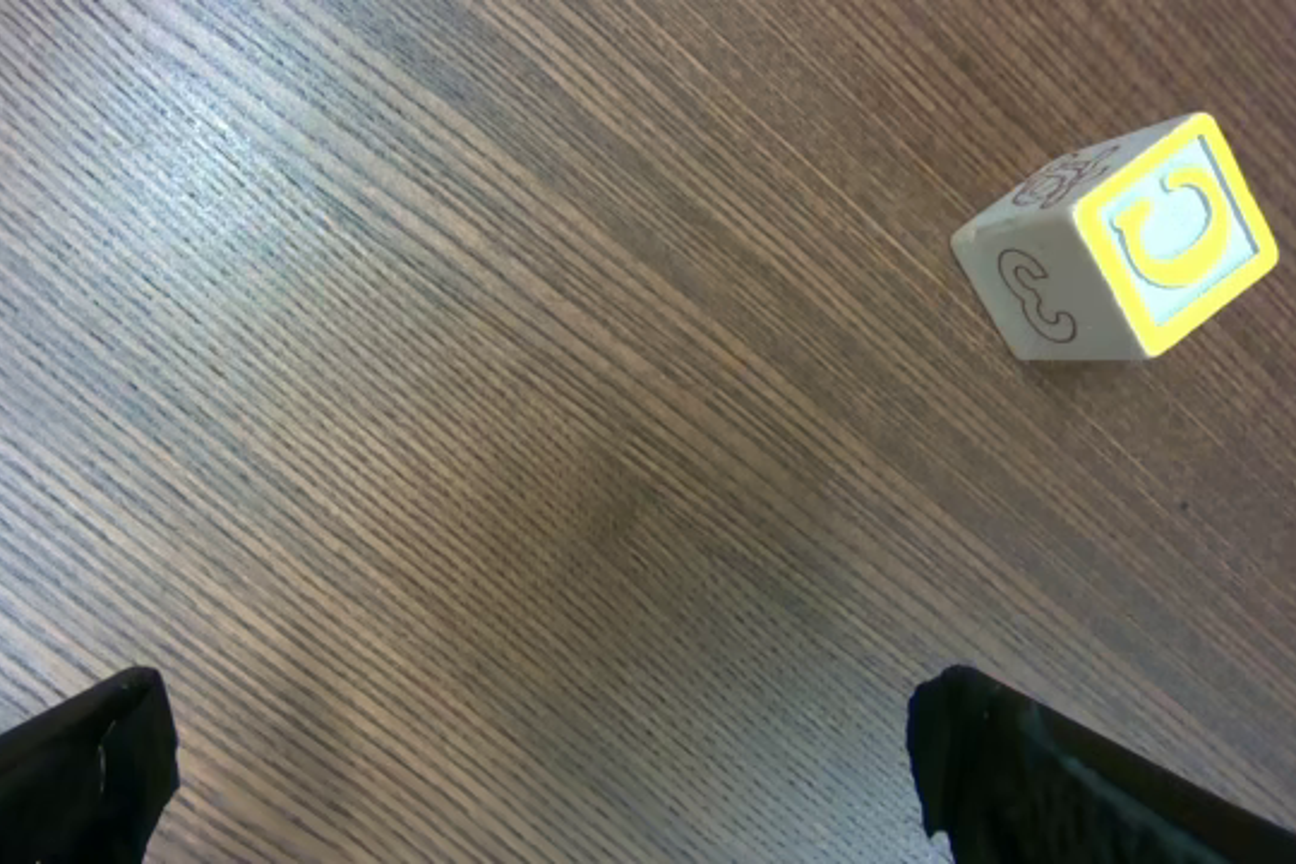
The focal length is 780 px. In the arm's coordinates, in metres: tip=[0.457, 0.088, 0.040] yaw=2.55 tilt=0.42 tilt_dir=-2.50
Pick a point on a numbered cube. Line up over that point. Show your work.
Numbered cube: pixel (1122, 243)
Going straight down, the gripper lands at: (511, 594)
Gap right in the image ≈ 0.097 m
Gap up in the image ≈ 0.063 m
Image right, in the arm's axes = (cos(yaw), sin(yaw)) = (cos(2.55), sin(2.55)) = (-0.830, 0.558)
Image up, in the arm's axes = (-sin(yaw), cos(yaw)) = (-0.558, -0.830)
Move = gap right · image right + gap up · image up = 0.097 · (-0.830, 0.558) + 0.063 · (-0.558, -0.830) = (-0.116, 0.002) m
Goal = tip + move = (0.457, 0.088) + (-0.116, 0.002) = (0.341, 0.090) m
Length of the move = √((-0.116)² + 0.002²) = 0.116 m
Lined up before the move (within 0.02 m)? 0.116 ≥ 0.02, so no
